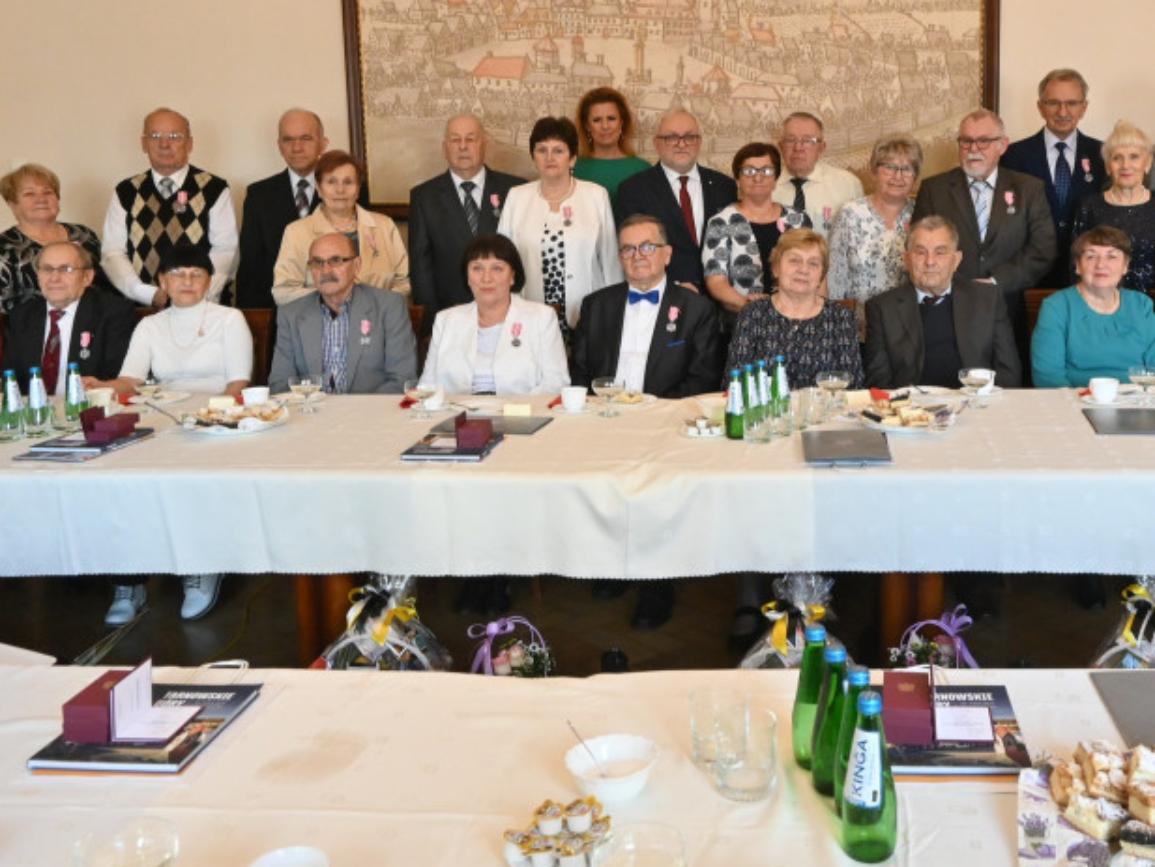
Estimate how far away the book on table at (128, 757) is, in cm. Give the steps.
Opposite edges: (27, 767), (261, 683)
Actual span ≈ 33.2 cm
Apparent span = √((261 − 27)² + (767 − 683)²) = 249 px
Focal length ≈ 1260 px
Distance from the camera = focal length × actual span ÷ apparent span = 1260 × 33.2 ÷ 249 = 168.0 cm
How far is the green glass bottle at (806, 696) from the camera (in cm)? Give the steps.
Opposite edges: (818, 622), (798, 765)
Actual span ≈ 19.6 cm
Apparent span = √((818 − 798)² + (765 − 622)²) = 144 px
Distance from the camera = focal length × actual span ÷ apparent span = 1260 × 19.6 ÷ 144 = 171.5 cm
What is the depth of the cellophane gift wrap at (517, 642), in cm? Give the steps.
Opposite edges: (471, 663), (555, 663)
Actual span ≈ 19.8 cm
Apparent span = 555 − 471 = 84 px
Distance from the camera = focal length × actual span ÷ apparent span = 1260 × 19.8 ÷ 84 = 297.0 cm
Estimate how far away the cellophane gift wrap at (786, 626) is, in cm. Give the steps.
Opposite edges: (810, 573), (774, 668)
Actual span ≈ 24.8 cm
Apparent span = √((810 − 774)² + (668 − 573)²) = 102 px
Distance from the camera = focal length × actual span ÷ apparent span = 1260 × 24.8 ÷ 102 = 306.4 cm
